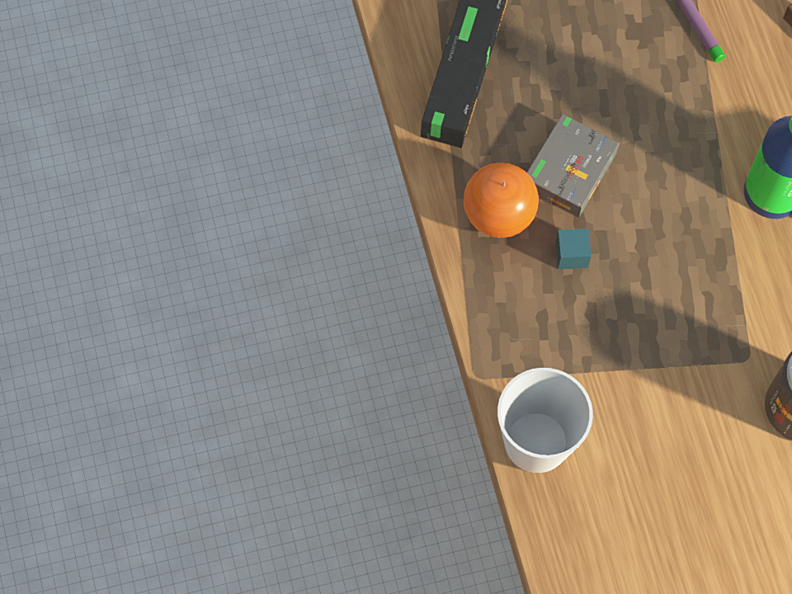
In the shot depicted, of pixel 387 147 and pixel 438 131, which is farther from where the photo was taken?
pixel 387 147

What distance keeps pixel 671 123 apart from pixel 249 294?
0.805 metres

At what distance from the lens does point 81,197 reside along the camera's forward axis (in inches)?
109.30

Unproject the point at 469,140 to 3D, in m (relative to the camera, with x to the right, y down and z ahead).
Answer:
(0.077, -0.165, 2.106)

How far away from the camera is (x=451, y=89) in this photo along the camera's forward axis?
6.833 feet

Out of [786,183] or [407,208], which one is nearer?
[786,183]

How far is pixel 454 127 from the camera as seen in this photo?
2.066 m

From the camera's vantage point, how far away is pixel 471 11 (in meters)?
2.118

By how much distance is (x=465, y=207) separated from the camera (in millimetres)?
2032

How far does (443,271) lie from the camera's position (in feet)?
6.724

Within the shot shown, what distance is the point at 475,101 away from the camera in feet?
6.926

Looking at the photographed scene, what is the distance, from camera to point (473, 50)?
210.0 cm

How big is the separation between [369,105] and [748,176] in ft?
2.907

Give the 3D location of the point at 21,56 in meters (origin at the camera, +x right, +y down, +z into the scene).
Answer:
(-0.537, -0.345, 2.856)

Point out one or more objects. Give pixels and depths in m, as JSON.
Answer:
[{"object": "block", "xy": [572, 248], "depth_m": 2.028}]

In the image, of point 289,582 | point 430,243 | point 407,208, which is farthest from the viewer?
point 407,208

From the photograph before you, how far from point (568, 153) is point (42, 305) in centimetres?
93.5

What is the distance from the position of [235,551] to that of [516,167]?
0.802m
